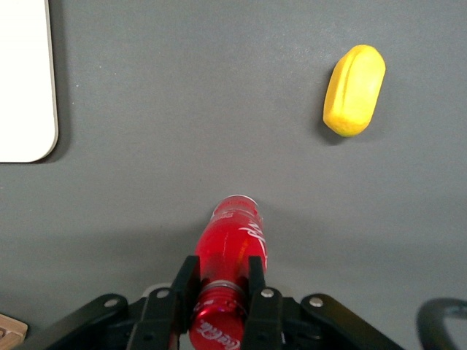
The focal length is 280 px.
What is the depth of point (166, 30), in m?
0.28
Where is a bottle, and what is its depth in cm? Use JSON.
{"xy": [232, 237], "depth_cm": 18.0}
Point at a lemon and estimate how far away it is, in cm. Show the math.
Location: (355, 82)
Opposite edges: (341, 134), (366, 45)
Apparent span = √((366 - 341)² + (134 - 45)²) = 92 px
True span ≈ 7.9 cm
Depth = focal length · true span / apparent span = 280 · 7.9 / 92 = 24.0 cm
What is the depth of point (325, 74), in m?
0.28
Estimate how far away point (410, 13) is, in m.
0.27
